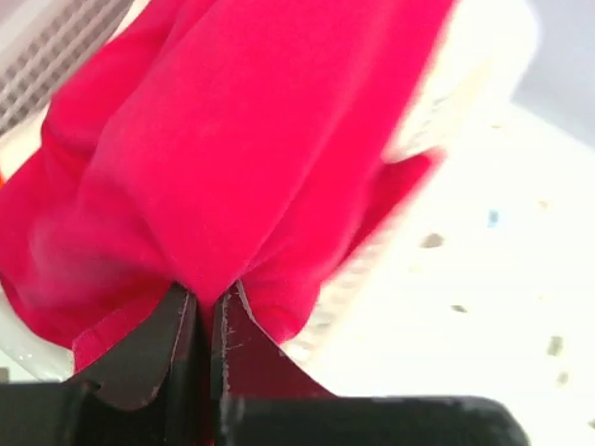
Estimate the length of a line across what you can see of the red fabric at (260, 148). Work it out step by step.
True span ≈ 18.4 cm
Edge pixels: (106, 47), (376, 225)
Apparent span = √((376 − 106)² + (225 − 47)²) = 323 px
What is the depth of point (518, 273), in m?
0.376
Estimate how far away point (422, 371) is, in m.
0.355
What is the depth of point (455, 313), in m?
0.367
